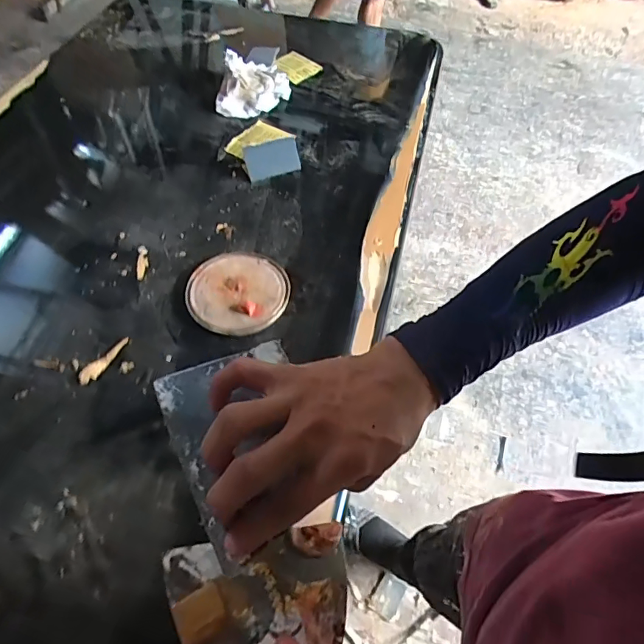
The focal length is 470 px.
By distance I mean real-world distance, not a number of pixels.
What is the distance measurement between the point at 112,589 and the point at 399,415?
384 mm

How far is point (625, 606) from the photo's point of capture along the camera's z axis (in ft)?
0.884

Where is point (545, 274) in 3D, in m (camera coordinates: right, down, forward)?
(0.156, -0.033, 0.330)

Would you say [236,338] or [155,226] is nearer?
[236,338]

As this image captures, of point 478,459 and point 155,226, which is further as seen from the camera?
point 478,459

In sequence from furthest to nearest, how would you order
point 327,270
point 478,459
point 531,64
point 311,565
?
1. point 531,64
2. point 478,459
3. point 327,270
4. point 311,565

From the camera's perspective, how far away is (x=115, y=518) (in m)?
0.529

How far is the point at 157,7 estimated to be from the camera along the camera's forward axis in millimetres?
1176

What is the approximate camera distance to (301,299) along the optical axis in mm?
721

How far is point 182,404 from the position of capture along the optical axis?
343 millimetres

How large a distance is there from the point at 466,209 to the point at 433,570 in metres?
1.479

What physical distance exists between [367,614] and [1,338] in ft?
3.182

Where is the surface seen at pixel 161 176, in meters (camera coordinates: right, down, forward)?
(-0.290, -0.262, 0.853)

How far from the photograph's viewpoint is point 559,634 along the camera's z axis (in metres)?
0.325

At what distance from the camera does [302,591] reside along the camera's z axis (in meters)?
0.314

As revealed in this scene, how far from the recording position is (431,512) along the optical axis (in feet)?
4.032

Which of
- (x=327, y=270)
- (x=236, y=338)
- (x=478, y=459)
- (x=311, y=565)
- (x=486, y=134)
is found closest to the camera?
(x=311, y=565)

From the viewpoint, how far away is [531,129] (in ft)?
7.060

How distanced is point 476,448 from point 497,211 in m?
0.987

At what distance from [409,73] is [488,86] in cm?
147.7

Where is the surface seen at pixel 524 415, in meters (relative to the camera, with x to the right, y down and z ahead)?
(0.601, 0.277, 1.405)

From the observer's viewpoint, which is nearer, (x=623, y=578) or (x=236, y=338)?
(x=623, y=578)

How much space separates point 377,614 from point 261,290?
85.6cm
